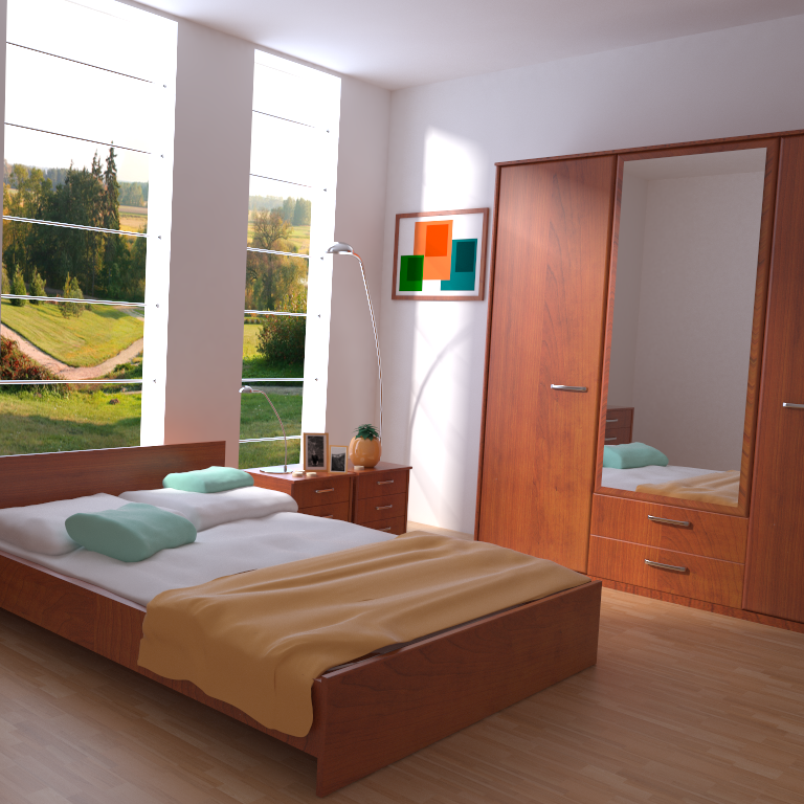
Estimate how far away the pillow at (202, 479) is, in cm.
419.5
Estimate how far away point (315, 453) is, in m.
4.571
